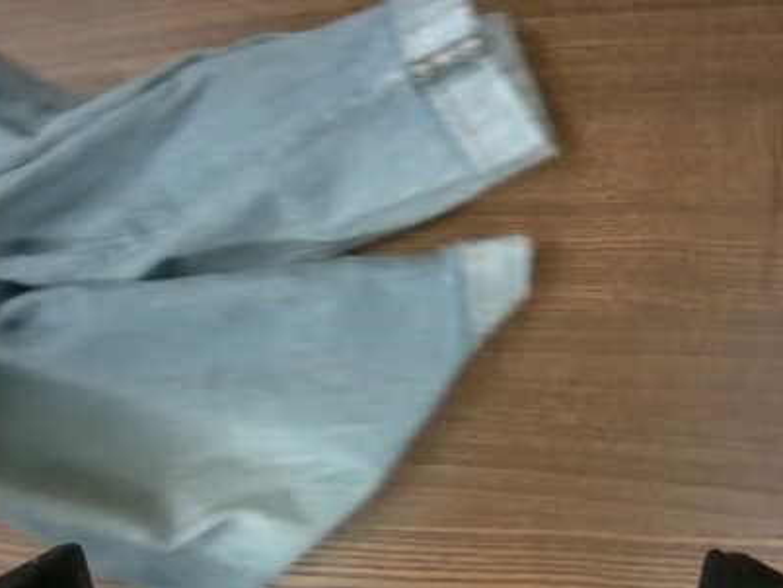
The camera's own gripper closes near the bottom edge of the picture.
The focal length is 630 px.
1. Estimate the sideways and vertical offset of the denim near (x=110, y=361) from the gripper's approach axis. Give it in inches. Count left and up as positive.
6.9, -3.5
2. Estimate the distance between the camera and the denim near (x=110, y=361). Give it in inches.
14.5
